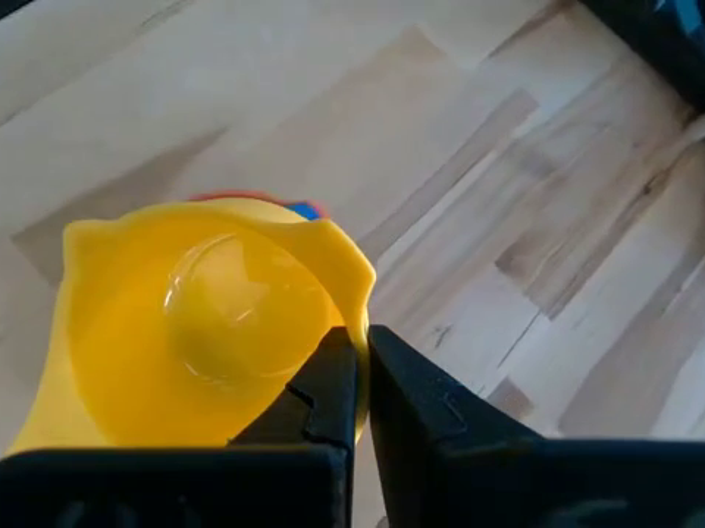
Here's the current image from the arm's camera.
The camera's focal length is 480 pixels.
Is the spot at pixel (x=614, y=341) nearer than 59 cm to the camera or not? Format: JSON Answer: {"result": true}
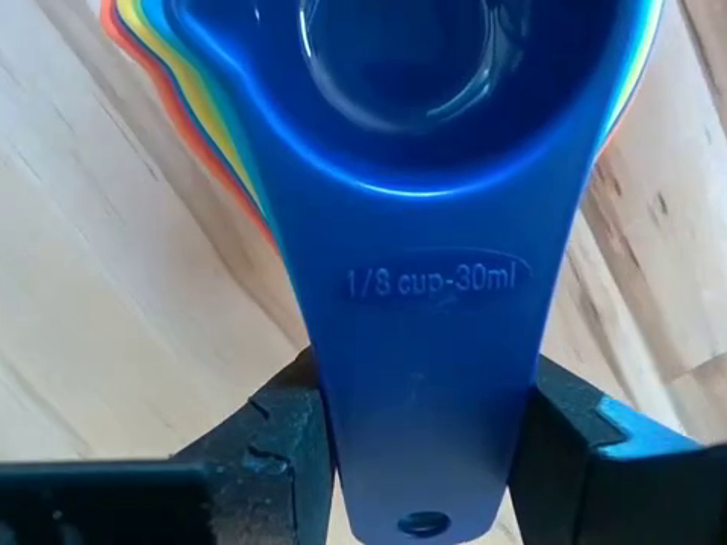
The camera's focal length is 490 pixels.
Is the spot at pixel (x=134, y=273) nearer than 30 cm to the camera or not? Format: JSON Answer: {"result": true}
